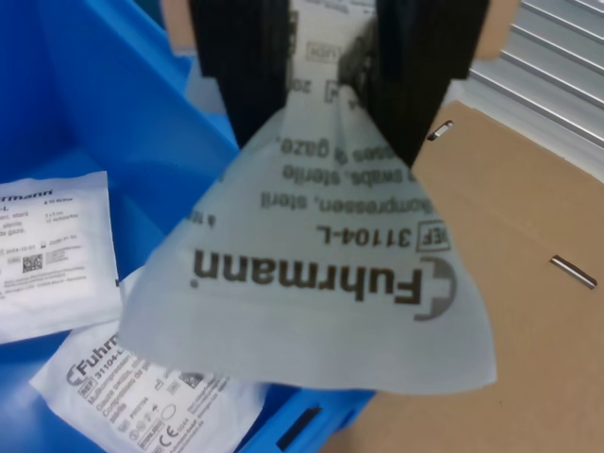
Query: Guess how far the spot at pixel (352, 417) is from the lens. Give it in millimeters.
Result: Estimated at 225 mm.
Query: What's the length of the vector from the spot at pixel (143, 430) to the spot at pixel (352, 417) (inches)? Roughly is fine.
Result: I get 3 in.
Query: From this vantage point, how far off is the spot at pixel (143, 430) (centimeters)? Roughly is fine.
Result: The camera is 23 cm from the spot at pixel (143, 430).
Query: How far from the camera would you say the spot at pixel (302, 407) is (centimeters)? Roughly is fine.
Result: That's 22 cm.
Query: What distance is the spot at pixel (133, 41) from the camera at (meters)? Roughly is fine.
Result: It's 0.22 m away.
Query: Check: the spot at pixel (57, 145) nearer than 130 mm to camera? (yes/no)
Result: no
